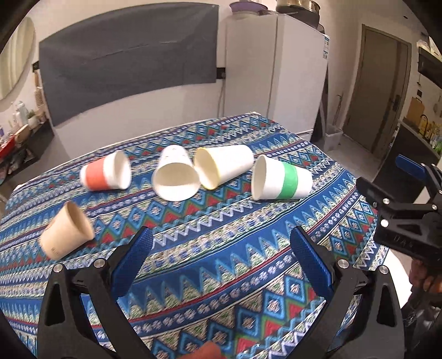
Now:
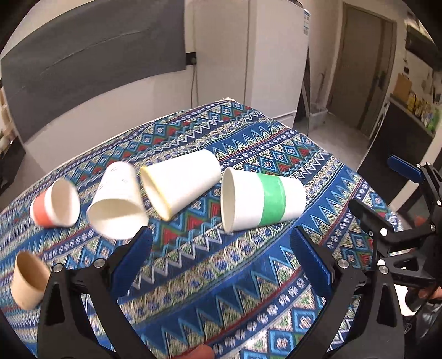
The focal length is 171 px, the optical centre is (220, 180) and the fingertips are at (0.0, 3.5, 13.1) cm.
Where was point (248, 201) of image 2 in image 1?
[274, 176]
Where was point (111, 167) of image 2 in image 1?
[171, 147]
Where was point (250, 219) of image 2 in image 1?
[274, 188]
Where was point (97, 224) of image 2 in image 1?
[156, 186]
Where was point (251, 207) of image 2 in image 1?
[276, 180]
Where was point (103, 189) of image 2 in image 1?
[169, 158]
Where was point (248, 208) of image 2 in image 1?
[274, 180]
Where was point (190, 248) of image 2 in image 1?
[229, 210]
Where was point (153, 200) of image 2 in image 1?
[201, 176]
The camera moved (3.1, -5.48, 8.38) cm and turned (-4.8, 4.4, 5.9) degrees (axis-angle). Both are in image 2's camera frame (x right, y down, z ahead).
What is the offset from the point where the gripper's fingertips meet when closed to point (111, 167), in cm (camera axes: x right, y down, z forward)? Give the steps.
In image 1: (171, 147)
Lens distortion: too large to triangulate
Estimated depth ≈ 20.0 cm
Right of the camera ≈ -15.0 cm
Down from the camera ≈ -1.7 cm
From the fingertips = (right, down, depth) − fingertips = (-15.0, -1.7, 20.0) − (0.0, 3.5, 13.1) = (-15.0, -5.2, 6.9) cm
Would the fingertips close on that exact spot? no
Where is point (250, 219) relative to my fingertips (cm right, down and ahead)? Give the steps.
In image 1: (274, 188)
Lens distortion: small
Without the rotation = (274, 188) rotated by (4.8, -4.4, -5.9) degrees = (260, 169)
Disparity in y = 169 − 219 = -50 px
Pixels from centre = 169 − 180 = -11 px
Depth = (focal length × move down − pixels from centre × move ahead) / disparity = (171 × (-5.48) − (-11) × 8.38) / (-50) = (-937.08 − (-92.18)) / (-50) = -844.9 / (-50) = 16.9 cm
Right of the camera ≈ 3.1 cm
Down from the camera ≈ 4.0 cm
From the fingertips = (right, down, depth) − fingertips = (3.1, 4.0, 16.9) − (0.0, 3.5, 13.1) = (3.1, 0.5, 3.8) cm
Would the fingertips close on that exact spot? no
